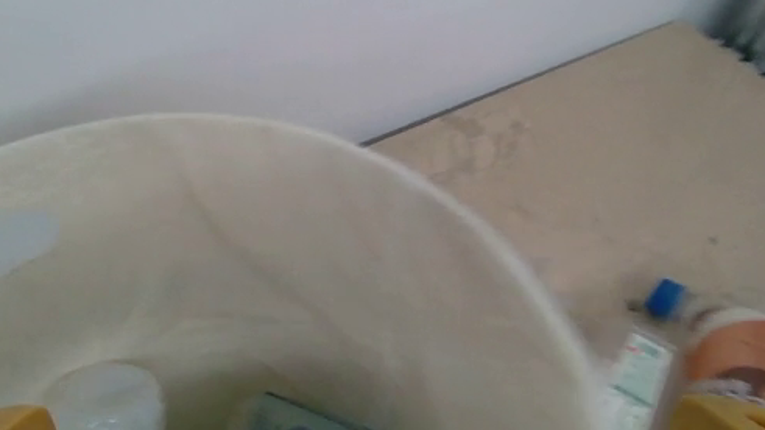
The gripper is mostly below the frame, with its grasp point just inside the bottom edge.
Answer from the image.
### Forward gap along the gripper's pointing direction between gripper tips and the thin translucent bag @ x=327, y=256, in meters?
0.149 m

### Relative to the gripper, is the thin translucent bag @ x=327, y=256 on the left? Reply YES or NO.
YES

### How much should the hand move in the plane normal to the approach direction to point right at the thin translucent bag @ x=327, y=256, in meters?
0.012 m to the left, 0.058 m down

